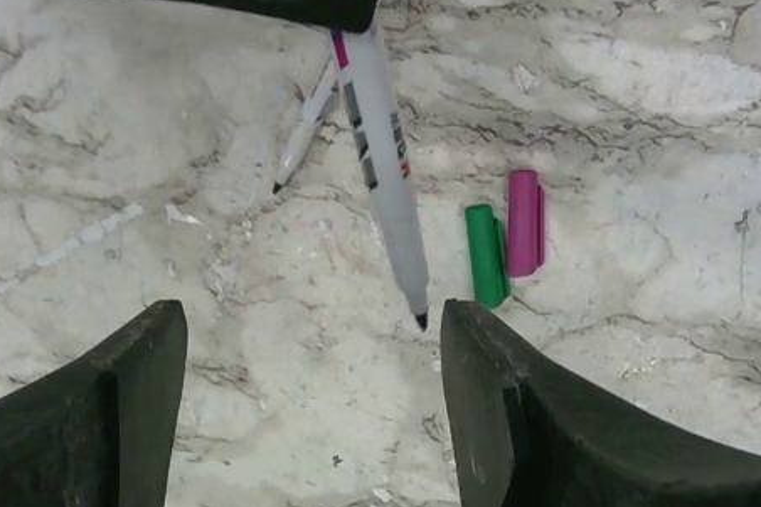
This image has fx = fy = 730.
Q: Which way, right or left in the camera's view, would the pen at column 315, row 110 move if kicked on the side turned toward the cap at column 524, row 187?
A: Left
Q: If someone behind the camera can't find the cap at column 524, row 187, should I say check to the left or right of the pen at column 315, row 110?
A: Right
